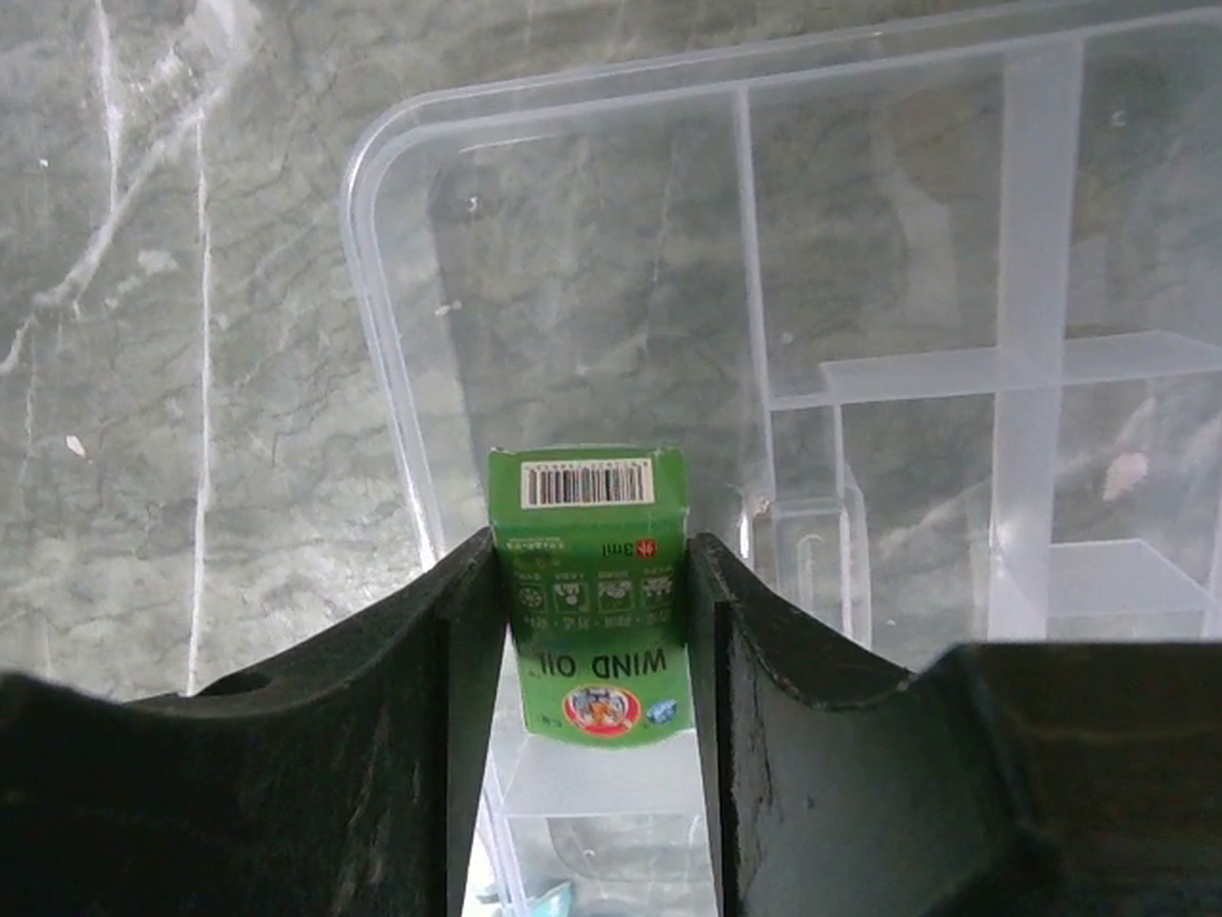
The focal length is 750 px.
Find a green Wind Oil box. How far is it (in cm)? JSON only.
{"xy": [587, 520], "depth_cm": 12.9}
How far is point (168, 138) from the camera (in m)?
0.156
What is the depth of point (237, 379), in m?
0.172
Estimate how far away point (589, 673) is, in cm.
14.0
